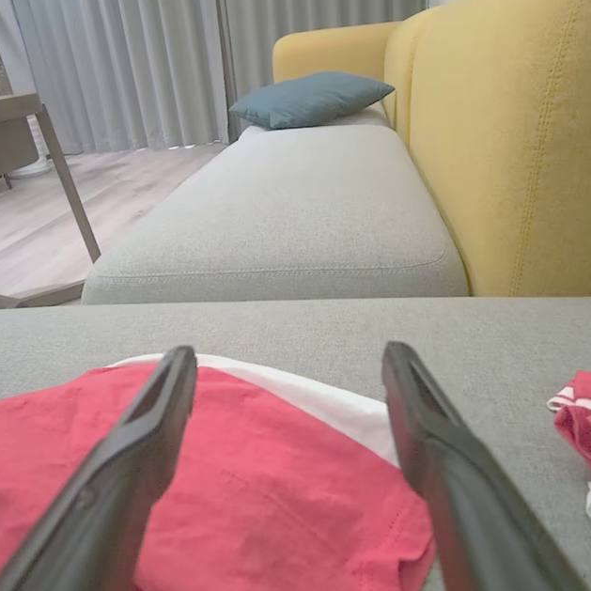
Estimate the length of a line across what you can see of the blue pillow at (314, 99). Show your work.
Physical span ≈ 53.4 cm
Edge pixels: (241, 118), (382, 82)
Apparent span = √((382 − 241)² + (118 − 82)²) = 146 px
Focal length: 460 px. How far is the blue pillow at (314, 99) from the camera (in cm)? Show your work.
Distance = focal length × physical span / apparent span = 460 × 53.4 / 146 = 168.2 cm
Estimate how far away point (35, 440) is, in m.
0.198
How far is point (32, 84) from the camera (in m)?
3.656
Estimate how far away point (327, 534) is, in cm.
20.6
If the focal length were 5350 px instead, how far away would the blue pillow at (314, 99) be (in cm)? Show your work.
Distance = focal length × physical span / apparent span = 5350 × 53.4 / 146 = 1956.8 cm
